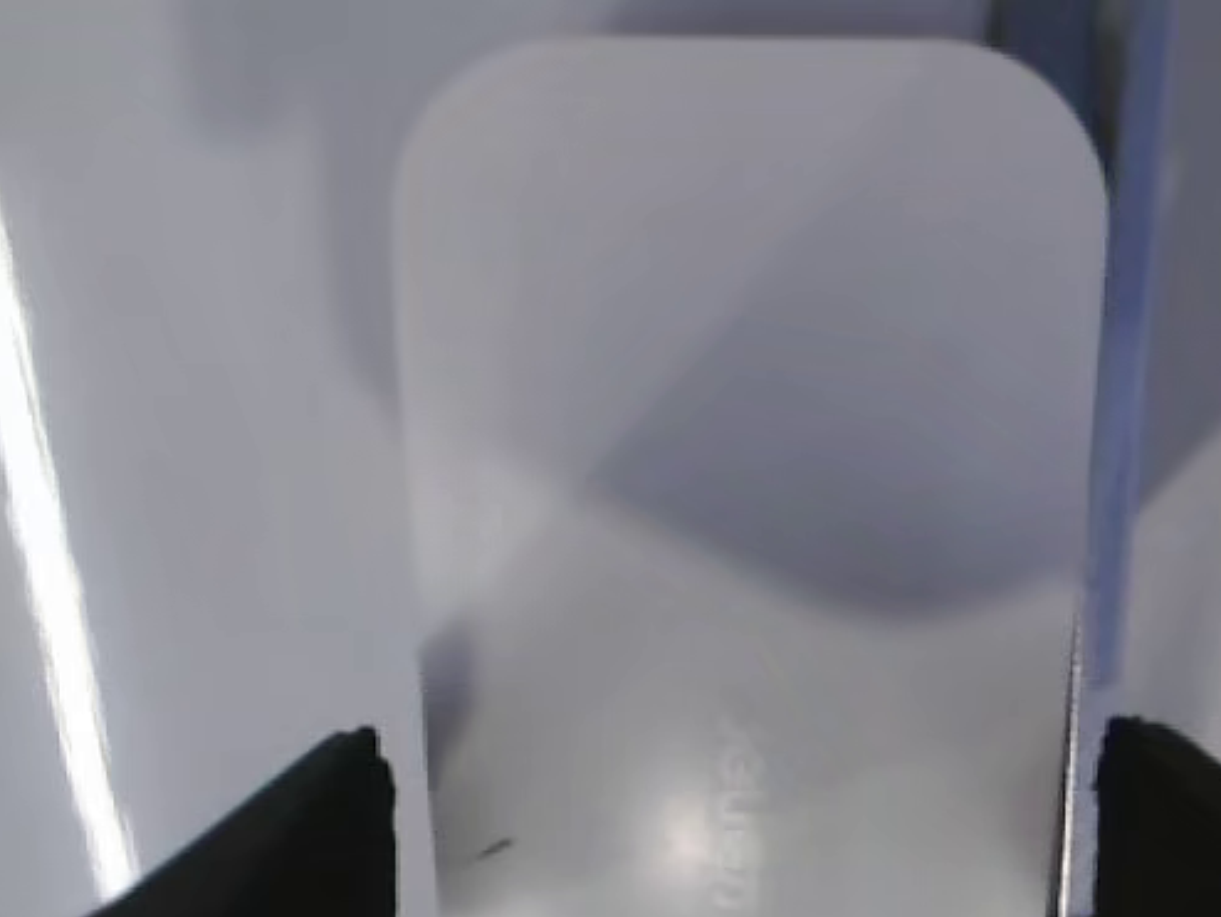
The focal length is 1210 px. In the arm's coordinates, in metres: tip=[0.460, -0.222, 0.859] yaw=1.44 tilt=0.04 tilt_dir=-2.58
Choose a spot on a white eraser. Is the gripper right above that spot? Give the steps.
White eraser: pixel (747, 572)
Where the gripper would land: (737, 802)
Gap right in the picture ≈ 0.001 m
Gap up in the picture ≈ 0.025 m
Picture right, in the arm's axes = (cos(yaw), sin(yaw)) = (cos(1.44), sin(1.44)) = (0.130, 0.991)
Picture up, in the arm's axes = (-sin(yaw), cos(yaw)) = (-0.991, 0.130)
Move = gap right * picture right + gap up * picture up = 0.001 * (0.130, 0.991) + 0.025 * (-0.991, 0.130) = (-0.025, 0.004) m
Goal = tip + move = (0.460, -0.222) + (-0.025, 0.004) = (0.435, -0.218) m
Distance to move = sqrt((-0.025)^2 + 0.004^2) = 0.025 m
Lined up (within 0.02 m)? 0.025 >= 0.02, so no
